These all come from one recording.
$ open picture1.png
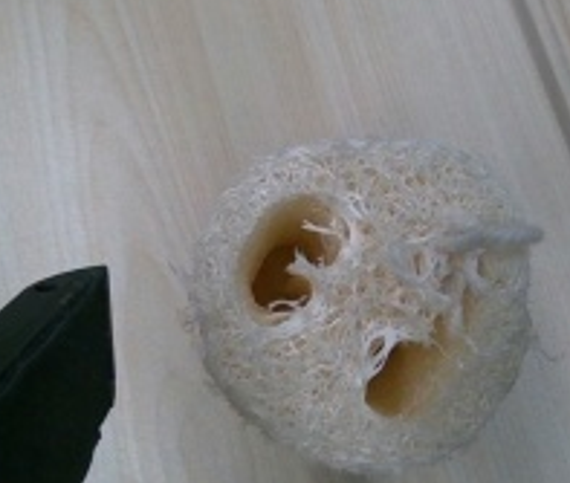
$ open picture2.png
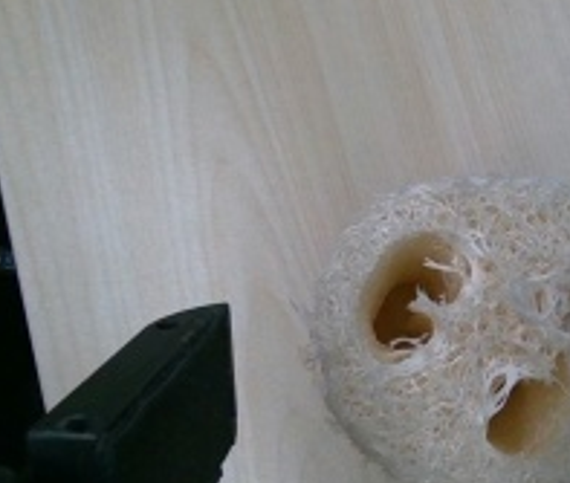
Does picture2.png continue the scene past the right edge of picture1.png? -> no
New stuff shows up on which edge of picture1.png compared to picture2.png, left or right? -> right
